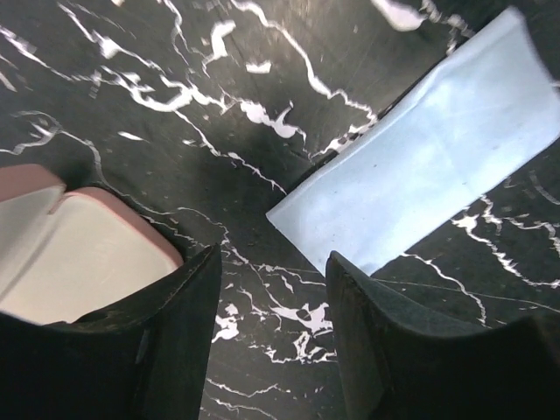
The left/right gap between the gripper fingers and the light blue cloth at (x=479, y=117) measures 100 mm right.
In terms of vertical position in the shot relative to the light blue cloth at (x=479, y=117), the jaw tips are further down.
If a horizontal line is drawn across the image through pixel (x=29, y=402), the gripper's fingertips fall above it.
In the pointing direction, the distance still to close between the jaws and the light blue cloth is 58 mm.
